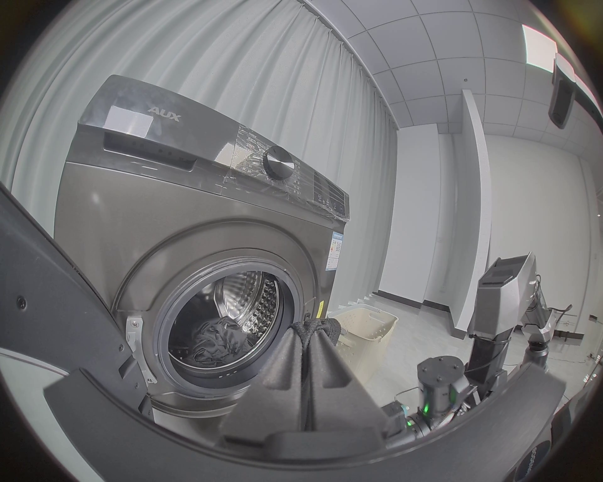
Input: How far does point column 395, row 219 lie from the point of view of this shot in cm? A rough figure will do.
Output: 228
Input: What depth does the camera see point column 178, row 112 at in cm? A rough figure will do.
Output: 14
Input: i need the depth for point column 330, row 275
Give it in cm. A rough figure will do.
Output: 48
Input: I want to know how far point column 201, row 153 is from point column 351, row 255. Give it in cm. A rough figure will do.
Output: 156
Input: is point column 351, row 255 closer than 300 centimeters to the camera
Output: yes
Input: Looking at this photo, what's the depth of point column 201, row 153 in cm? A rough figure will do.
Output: 17
